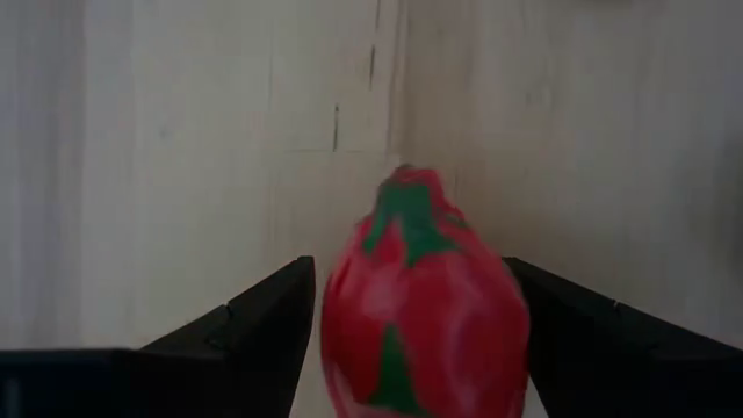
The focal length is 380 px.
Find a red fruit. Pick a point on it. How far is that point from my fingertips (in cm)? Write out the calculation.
Where the fingertips would meet: pixel (408, 278), depth ~ 11.0 cm
Red fruit: pixel (426, 317), depth ~ 6.7 cm
Forward = object depth - fingertip depth = 6.7 - 11.0 = -4.3 cm
Right of the fingertips ~ -0.1 cm
Down from the fingertips ~ 0.0 cm
Distance = sqrt(forward**2 + right**2 + down**2) = sqrt((-4.3)**2 + (-0.1)**2 + 0.0**2) = 4.3 cm
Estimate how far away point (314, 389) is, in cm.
11.8
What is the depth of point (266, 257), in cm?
11.8
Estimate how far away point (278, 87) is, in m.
0.114
